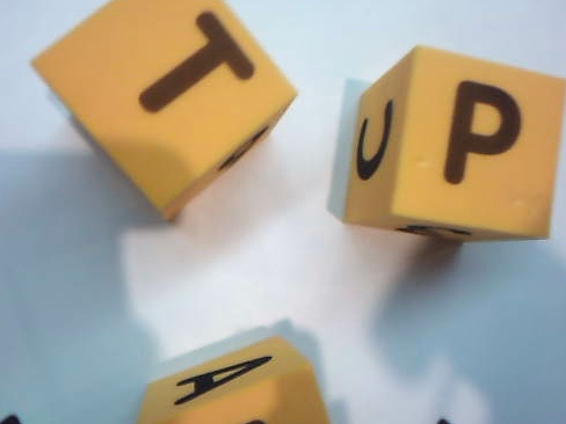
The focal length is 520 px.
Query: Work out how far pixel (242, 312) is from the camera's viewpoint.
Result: 19.1 cm
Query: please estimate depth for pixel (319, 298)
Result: 19.6 cm
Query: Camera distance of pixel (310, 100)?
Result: 20.0 cm
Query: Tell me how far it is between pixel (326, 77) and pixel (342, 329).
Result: 9.6 cm
